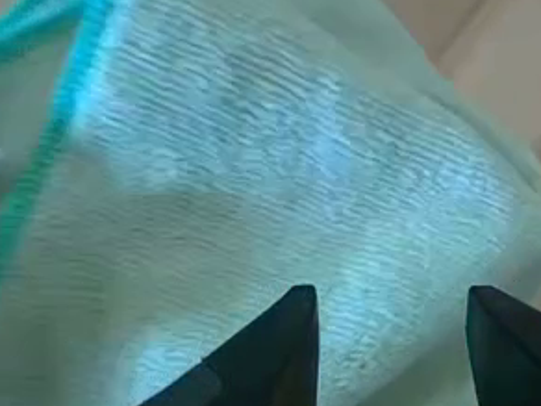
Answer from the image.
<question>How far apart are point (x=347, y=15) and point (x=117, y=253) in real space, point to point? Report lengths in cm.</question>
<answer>11 cm</answer>
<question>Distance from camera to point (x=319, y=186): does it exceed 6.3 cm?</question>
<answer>yes</answer>
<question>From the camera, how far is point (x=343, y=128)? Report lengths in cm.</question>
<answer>15 cm</answer>
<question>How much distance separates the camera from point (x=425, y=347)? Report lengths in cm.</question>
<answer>16 cm</answer>
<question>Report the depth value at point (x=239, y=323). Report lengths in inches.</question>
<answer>6 in</answer>
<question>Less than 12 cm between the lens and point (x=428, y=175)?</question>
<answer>no</answer>
